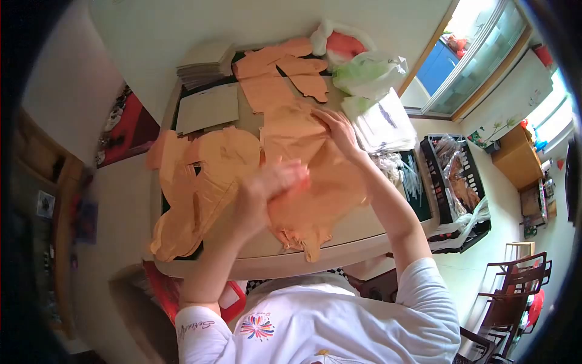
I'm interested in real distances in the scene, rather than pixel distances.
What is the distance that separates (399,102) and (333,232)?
2.047 ft

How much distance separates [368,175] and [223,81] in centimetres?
58.4

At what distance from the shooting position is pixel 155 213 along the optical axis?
43.4cm

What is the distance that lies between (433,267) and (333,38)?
2.927ft

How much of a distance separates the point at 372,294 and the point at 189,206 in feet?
2.690

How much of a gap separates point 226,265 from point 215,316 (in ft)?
0.336

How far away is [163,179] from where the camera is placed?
467mm

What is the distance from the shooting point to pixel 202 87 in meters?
0.564

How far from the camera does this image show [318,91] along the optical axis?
602 mm

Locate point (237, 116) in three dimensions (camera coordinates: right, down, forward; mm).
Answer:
(-181, -201, 539)

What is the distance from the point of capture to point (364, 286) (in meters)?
0.737

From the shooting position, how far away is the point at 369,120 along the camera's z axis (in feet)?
1.835

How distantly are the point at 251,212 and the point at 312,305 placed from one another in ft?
0.784

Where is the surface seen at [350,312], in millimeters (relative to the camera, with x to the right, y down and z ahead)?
(99, 238, 265)

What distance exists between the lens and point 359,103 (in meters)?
0.574

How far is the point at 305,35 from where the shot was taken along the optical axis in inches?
28.35

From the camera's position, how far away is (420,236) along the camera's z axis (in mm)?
292

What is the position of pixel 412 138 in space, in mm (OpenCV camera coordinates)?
(413, -149, 554)
